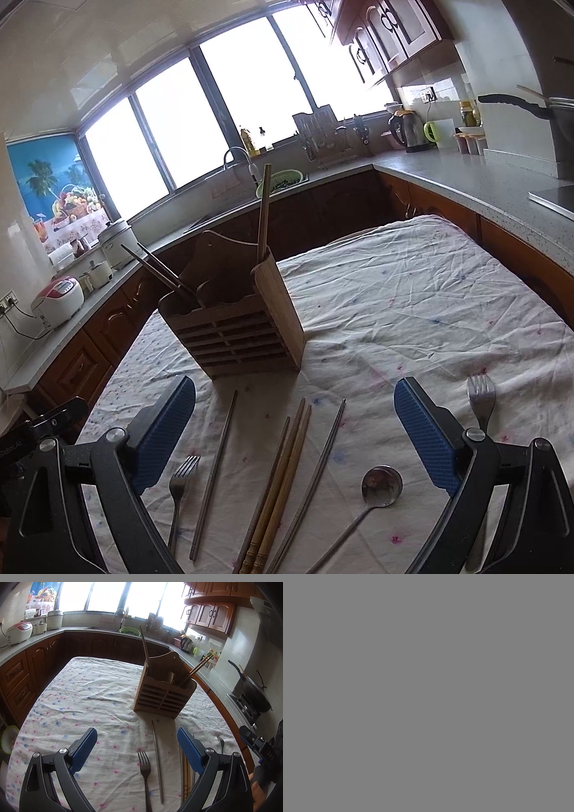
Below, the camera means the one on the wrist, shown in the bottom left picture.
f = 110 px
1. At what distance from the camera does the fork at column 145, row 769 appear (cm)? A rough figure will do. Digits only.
19
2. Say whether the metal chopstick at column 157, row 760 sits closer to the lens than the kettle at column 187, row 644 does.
Yep
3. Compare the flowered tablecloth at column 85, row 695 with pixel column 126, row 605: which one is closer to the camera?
flowered tablecloth at column 85, row 695
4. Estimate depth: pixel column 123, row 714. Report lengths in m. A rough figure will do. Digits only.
0.30
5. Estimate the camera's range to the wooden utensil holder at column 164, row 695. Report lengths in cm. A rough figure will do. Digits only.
28
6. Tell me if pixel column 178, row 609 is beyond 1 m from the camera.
Yep
